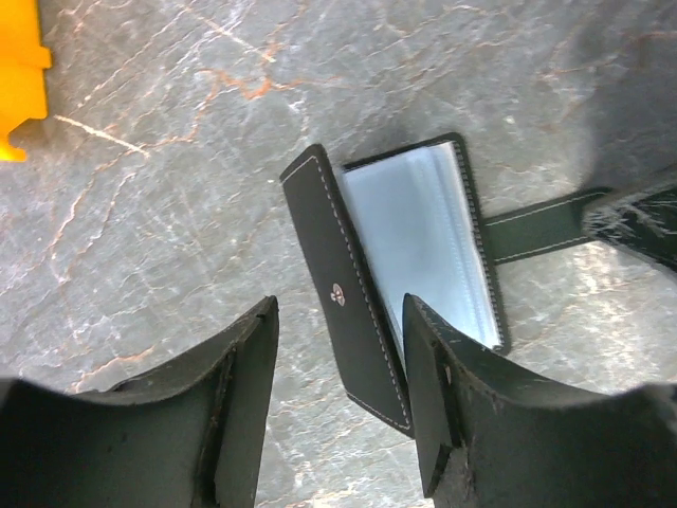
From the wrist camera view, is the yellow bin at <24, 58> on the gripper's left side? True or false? True.
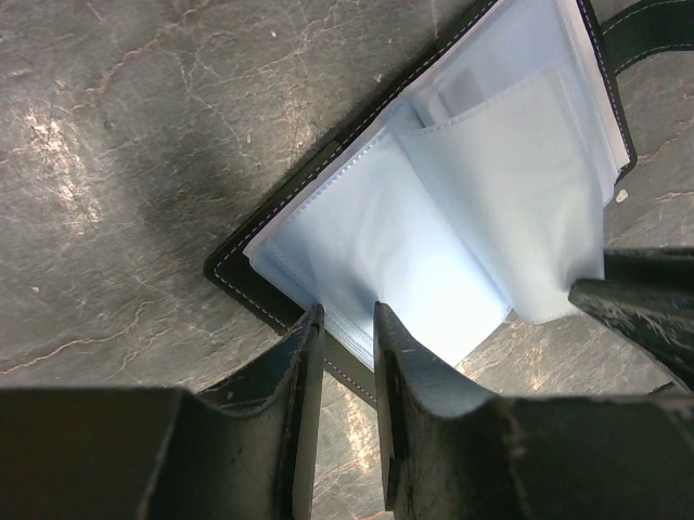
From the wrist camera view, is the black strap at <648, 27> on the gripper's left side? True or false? False.
